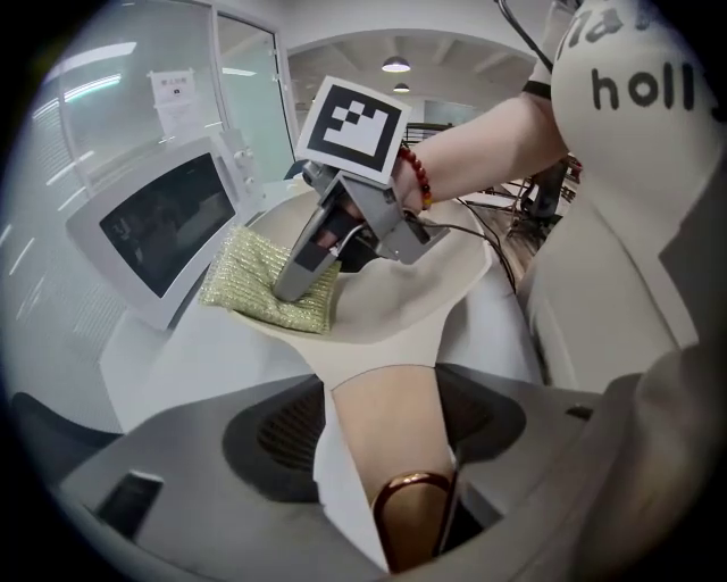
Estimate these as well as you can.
What depth does the camera see the point at (374, 262) at in metres? Number only. 0.282
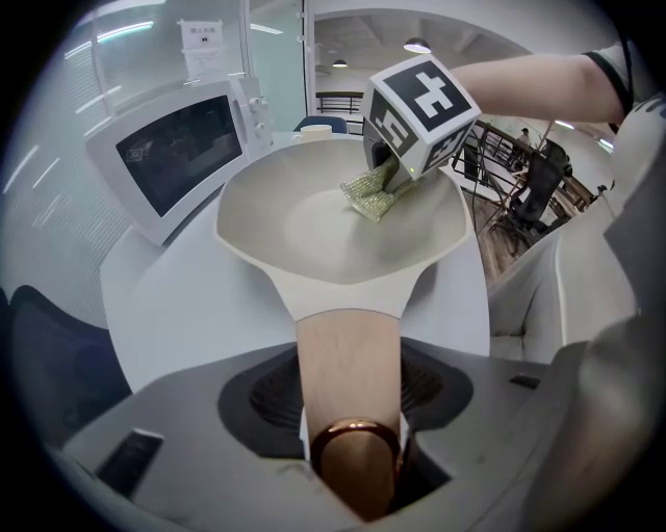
What depth does the camera see the scrubber at (369, 193) at in metres? Number only. 0.251
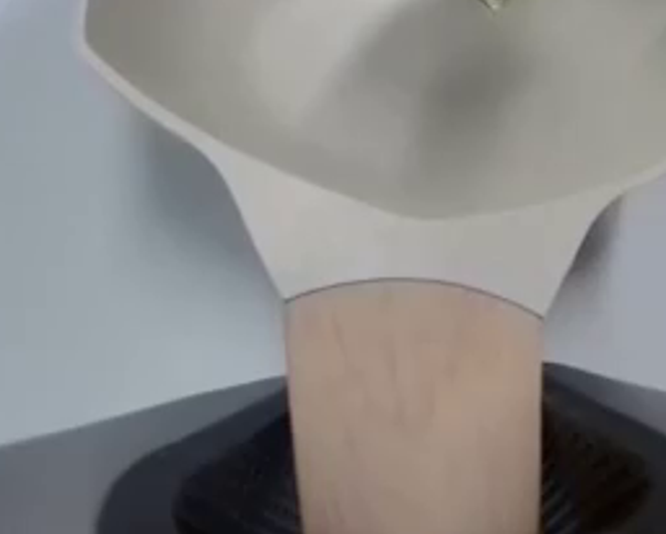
What depth does the camera see the point at (275, 333) at in metres? Number only. 0.173
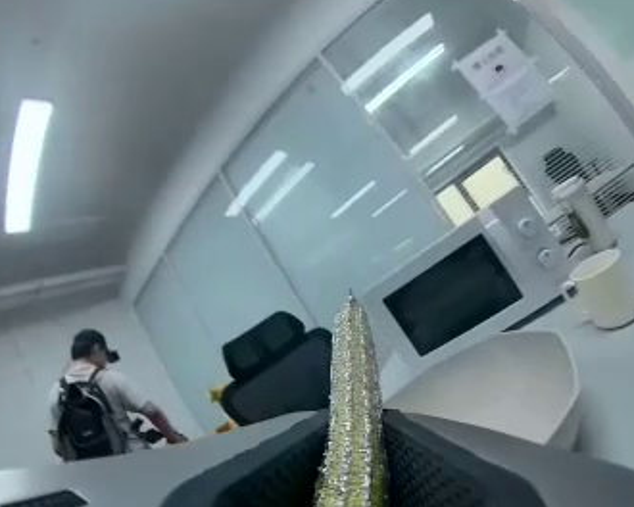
What depth does the camera see the bitter melon at (354, 434) at in metres? Number only. 0.079
